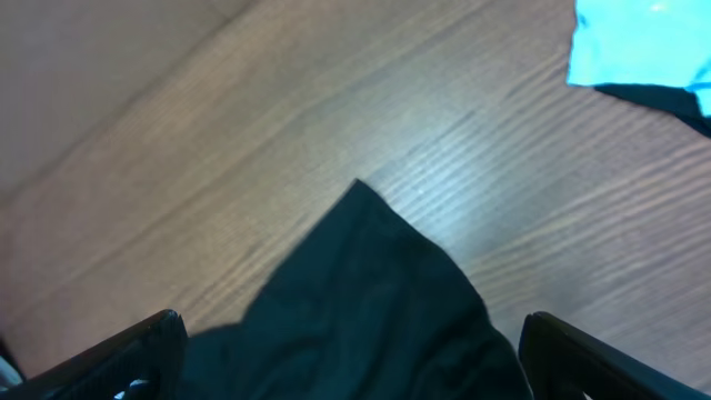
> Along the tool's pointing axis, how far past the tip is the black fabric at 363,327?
Still 7.8 in.
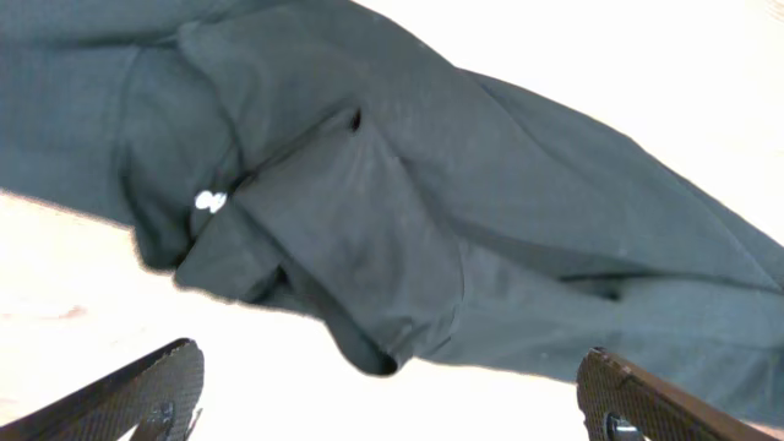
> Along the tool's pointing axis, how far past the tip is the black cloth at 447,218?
Still 7.1 in.
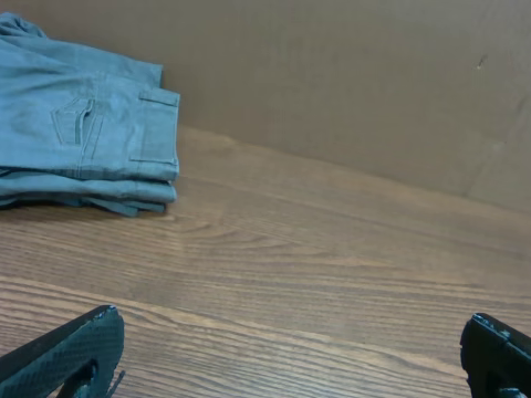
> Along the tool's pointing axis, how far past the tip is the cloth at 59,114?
Still 12.3 in.
